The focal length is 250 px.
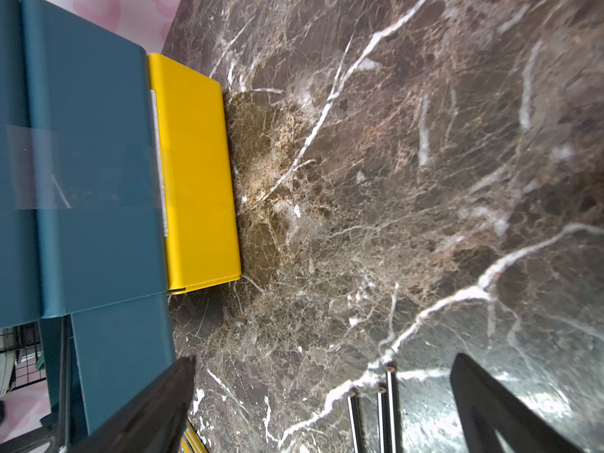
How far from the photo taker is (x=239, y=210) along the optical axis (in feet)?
0.944

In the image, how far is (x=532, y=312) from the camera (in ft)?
0.423

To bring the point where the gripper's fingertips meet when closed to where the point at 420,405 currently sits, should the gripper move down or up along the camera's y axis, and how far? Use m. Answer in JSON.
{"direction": "down", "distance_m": 0.063}

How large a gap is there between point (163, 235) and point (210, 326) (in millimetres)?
159

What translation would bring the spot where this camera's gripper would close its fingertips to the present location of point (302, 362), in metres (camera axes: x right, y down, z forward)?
(-0.005, 0.067, 0.140)

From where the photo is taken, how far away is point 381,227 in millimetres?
182

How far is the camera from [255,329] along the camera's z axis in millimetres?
277

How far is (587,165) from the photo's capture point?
115 mm

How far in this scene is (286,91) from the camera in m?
0.238

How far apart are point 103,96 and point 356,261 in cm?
23.0

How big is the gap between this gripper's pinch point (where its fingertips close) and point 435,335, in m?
0.106

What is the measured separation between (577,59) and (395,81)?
3.60 inches

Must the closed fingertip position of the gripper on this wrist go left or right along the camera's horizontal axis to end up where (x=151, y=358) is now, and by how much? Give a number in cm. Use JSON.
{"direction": "left", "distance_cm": 12.3}

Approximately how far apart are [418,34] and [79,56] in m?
0.243

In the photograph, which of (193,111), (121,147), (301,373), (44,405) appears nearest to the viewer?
(121,147)

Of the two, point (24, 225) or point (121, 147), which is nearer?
point (24, 225)

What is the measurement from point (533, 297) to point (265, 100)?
255 mm

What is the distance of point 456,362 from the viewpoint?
0.087 m

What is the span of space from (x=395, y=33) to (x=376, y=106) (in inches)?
1.80

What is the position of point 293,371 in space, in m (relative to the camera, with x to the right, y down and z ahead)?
(-0.007, 0.129, 0.242)

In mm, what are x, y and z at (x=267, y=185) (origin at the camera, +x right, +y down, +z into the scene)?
(-34, -38, 258)

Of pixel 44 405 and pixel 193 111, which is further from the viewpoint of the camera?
pixel 44 405

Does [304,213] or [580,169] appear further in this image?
[304,213]

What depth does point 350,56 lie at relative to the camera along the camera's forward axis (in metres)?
0.195

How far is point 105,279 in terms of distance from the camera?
0.186 m

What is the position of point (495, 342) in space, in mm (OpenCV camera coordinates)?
(113, 63, 140)

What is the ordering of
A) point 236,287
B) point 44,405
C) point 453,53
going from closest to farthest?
point 453,53
point 236,287
point 44,405
